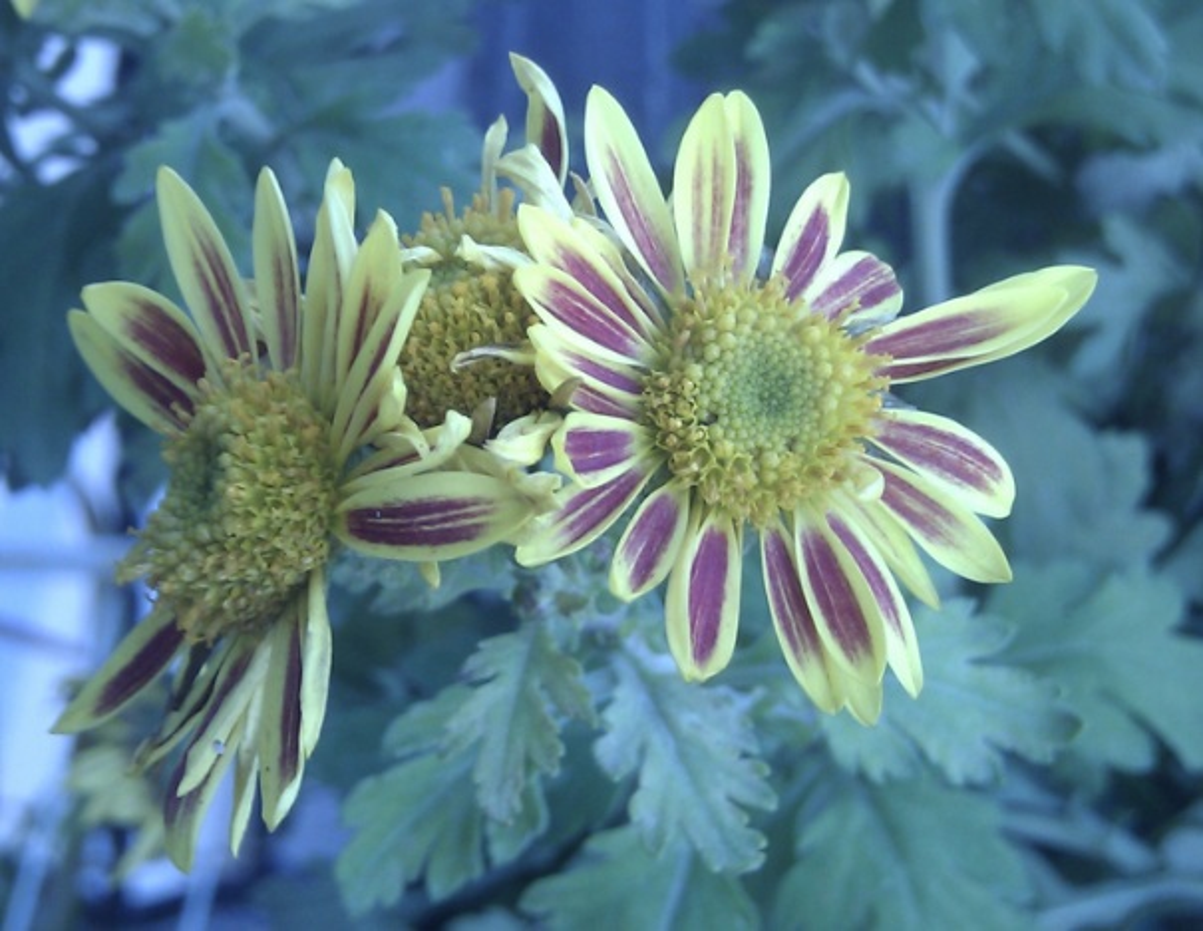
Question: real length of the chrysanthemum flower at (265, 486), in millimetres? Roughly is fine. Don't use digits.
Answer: Fifty-two millimetres.

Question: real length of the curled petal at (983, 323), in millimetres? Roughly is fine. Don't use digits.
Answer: Eighteen millimetres.

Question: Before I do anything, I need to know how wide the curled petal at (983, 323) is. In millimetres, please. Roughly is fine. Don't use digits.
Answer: Five millimetres.

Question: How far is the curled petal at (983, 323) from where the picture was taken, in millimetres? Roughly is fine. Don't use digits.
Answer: One hundred thirty-seven millimetres.

